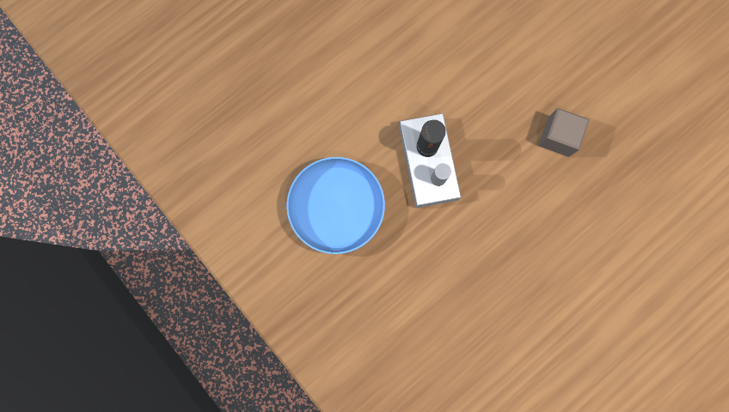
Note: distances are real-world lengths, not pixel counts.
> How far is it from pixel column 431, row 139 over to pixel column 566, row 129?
10 cm.
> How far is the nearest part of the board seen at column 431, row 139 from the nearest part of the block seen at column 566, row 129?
7 cm.
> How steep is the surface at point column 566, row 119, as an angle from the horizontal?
0 degrees.
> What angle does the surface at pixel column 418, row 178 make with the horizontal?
0 degrees.
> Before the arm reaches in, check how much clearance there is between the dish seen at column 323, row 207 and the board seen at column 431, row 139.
2 cm.
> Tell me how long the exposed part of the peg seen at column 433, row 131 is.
4 cm.
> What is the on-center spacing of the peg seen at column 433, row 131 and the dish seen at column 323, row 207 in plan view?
8 cm.
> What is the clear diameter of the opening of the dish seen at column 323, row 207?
7 cm.
